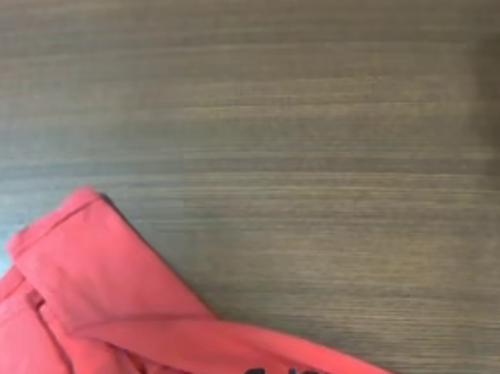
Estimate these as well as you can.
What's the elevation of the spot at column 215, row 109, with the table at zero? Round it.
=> 0.00 meters
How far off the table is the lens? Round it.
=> 0.41 meters
